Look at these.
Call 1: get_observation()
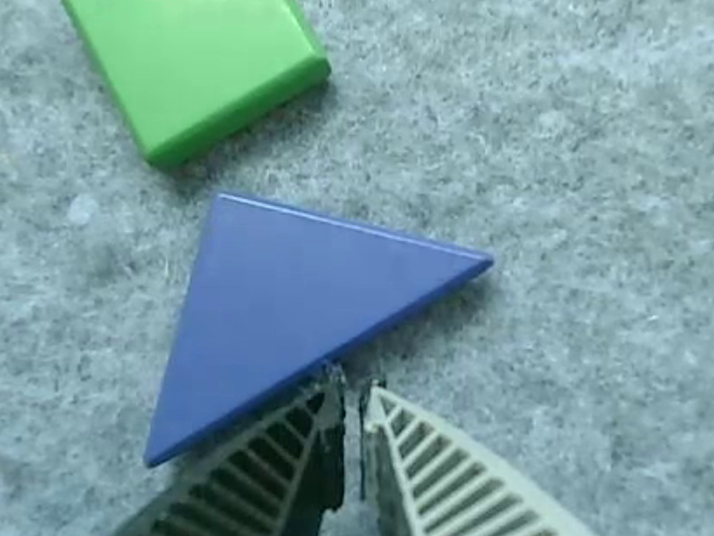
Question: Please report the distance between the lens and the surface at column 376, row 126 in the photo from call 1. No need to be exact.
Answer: 5 inches

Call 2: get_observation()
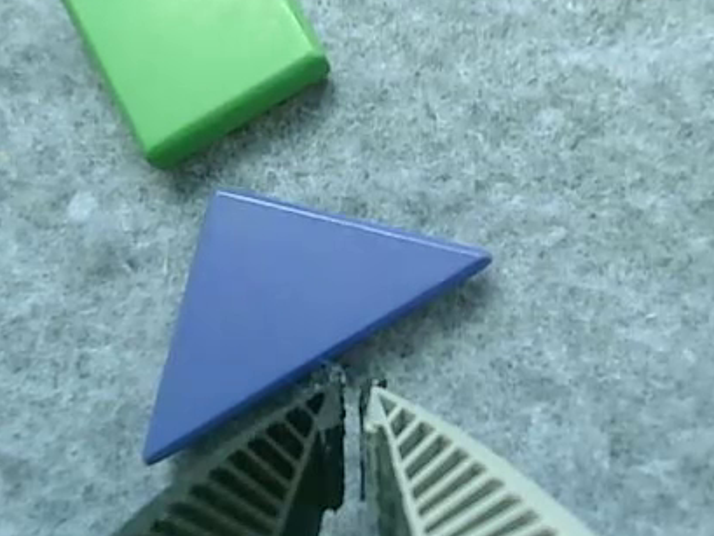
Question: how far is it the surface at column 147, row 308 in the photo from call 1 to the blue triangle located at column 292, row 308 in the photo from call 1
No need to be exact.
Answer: 1 inch

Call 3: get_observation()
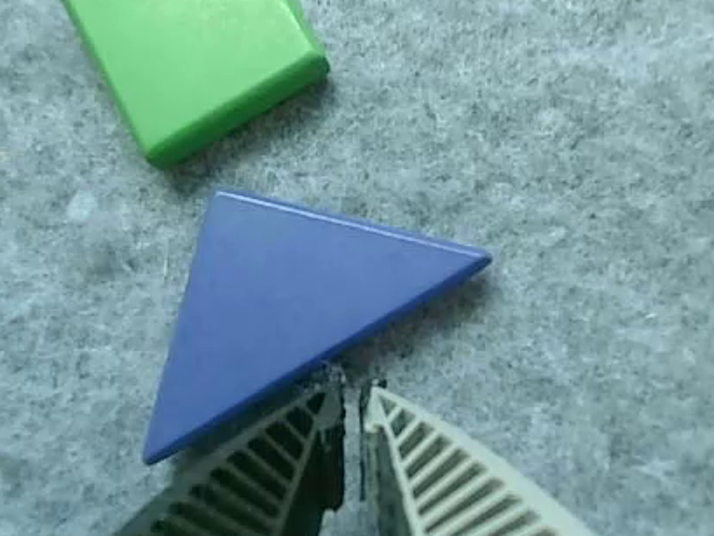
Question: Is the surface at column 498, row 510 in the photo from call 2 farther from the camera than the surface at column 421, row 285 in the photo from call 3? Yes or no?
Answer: no

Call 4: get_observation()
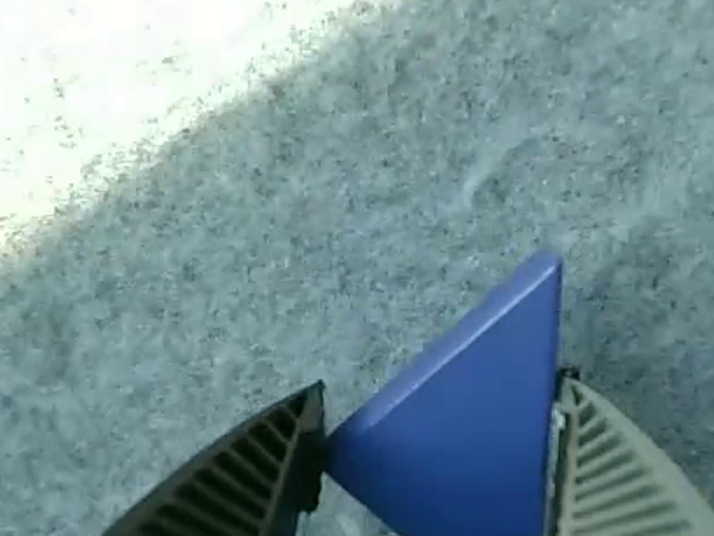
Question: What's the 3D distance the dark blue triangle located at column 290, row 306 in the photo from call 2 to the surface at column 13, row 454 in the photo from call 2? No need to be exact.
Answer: 2 inches

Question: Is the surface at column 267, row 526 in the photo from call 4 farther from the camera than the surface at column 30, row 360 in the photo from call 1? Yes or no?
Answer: no

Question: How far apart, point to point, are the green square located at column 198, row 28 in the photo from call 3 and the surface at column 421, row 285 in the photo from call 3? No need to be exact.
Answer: 2 inches

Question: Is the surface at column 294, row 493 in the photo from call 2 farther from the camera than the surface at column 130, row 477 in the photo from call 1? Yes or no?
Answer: no

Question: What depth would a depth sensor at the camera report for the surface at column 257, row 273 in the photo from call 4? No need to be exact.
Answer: 6 inches

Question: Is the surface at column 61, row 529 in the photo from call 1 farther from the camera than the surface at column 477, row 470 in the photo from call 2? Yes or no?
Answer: yes

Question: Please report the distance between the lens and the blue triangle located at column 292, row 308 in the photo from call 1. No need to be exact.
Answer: 5 inches

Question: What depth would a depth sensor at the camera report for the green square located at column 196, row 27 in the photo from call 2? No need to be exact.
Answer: 5 inches

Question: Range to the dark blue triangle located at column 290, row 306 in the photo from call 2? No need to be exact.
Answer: 5 inches

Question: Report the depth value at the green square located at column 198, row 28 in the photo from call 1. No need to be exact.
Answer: 5 inches

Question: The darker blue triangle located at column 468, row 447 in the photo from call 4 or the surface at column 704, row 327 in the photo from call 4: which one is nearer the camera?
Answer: the darker blue triangle located at column 468, row 447 in the photo from call 4

